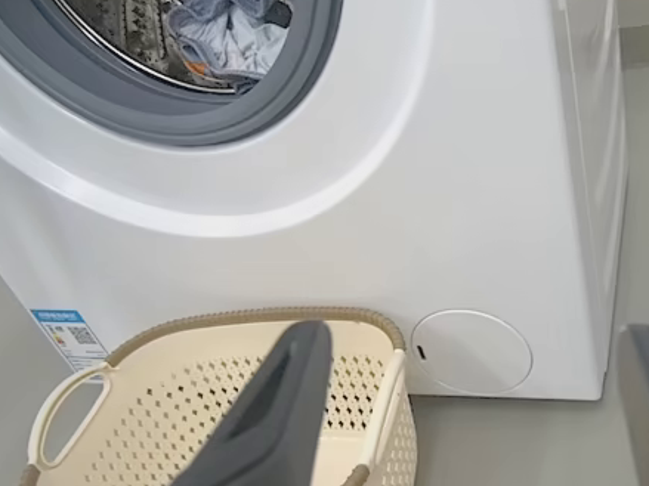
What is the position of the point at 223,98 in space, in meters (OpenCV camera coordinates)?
(-0.078, -0.117, 0.605)

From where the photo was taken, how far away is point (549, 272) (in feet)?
1.751

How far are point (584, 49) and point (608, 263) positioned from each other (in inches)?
8.39

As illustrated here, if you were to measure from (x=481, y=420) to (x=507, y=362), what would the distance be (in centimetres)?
7.6

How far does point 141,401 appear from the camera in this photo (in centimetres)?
69.1

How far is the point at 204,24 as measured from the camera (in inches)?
25.50

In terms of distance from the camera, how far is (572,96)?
48.1 cm

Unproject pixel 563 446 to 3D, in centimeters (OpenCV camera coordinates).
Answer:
(20.2, 17.4, 60.1)

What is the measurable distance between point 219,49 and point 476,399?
387 millimetres

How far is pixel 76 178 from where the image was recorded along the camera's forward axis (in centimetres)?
66.6

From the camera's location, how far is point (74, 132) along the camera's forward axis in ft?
2.100

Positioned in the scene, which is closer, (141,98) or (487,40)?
(487,40)

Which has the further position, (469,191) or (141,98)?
(141,98)

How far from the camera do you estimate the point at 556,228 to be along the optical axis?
50.6cm

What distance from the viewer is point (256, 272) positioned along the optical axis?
0.646 m

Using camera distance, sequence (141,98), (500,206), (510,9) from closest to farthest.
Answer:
(510,9) < (500,206) < (141,98)

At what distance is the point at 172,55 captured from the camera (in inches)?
25.96

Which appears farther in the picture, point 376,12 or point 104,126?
point 104,126

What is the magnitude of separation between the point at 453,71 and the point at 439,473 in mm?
346

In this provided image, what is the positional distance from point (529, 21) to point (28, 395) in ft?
2.431

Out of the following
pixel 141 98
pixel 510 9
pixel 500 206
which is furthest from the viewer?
pixel 141 98

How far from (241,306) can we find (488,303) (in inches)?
9.02

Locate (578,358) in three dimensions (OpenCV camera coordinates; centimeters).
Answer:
(20.7, 9.5, 57.6)
